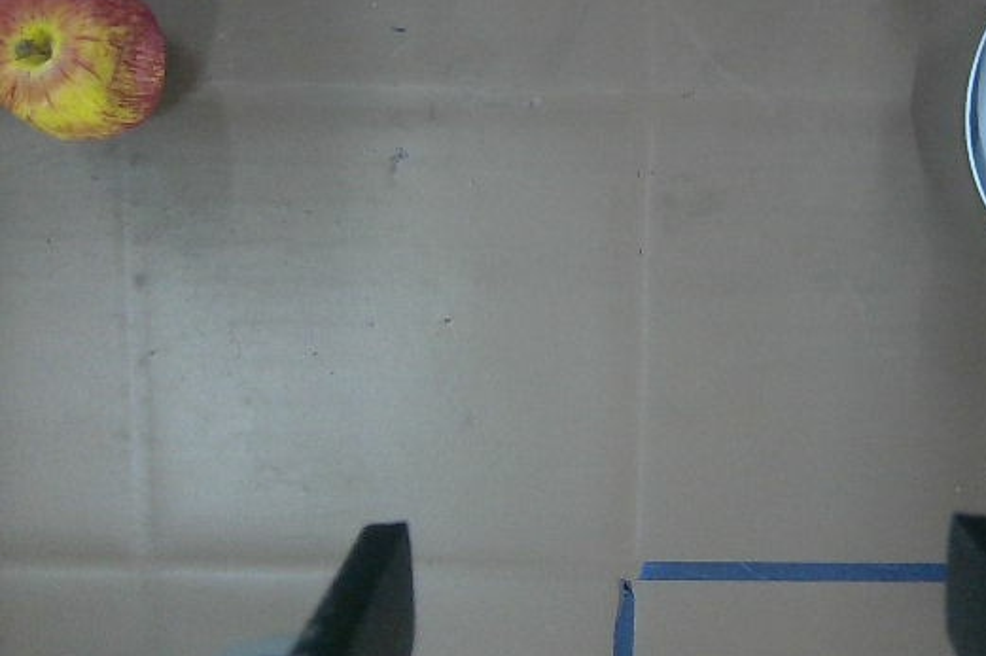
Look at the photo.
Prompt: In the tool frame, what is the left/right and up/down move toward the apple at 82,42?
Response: Left 8.9 in; up 4.4 in

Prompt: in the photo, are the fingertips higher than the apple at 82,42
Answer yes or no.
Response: No

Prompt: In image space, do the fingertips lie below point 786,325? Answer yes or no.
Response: Yes

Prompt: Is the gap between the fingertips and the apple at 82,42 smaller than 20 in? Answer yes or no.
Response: Yes

